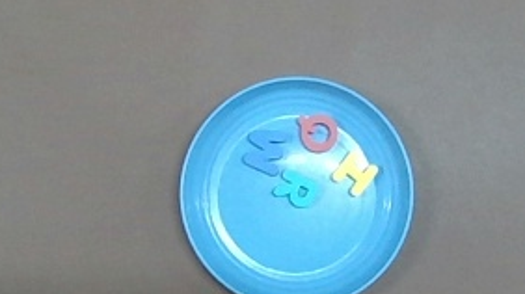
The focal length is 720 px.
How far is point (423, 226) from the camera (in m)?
0.633
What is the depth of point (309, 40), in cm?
62.5
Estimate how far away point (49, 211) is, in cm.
63.9
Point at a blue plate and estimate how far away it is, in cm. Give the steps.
Position in the image: (295, 173)
Opposite edges: (181, 193), (412, 193)
Span in pixels = 412 - 181 = 231 px
Real span ≈ 19.7 cm
Depth = focal length · real span / span in pixels = 720 · 19.7 / 231 = 61.4 cm
